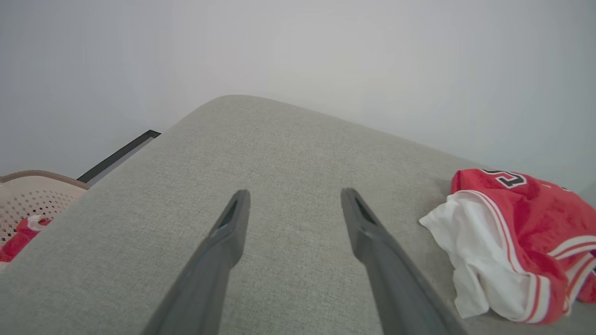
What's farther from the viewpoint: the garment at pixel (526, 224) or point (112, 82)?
point (112, 82)
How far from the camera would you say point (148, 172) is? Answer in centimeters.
28.1
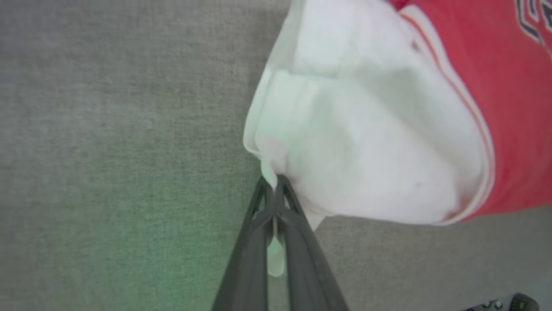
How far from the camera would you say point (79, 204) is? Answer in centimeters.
9.6
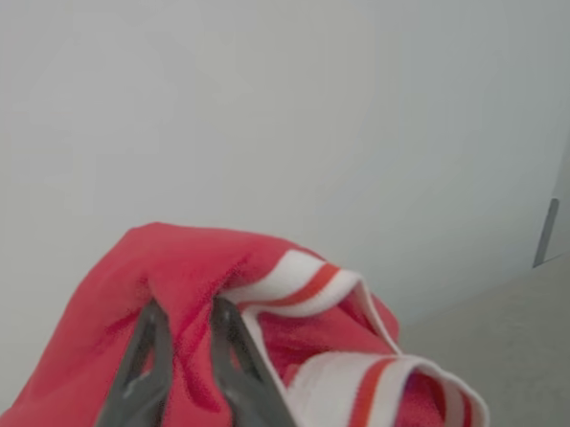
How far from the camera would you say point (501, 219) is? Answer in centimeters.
75.5
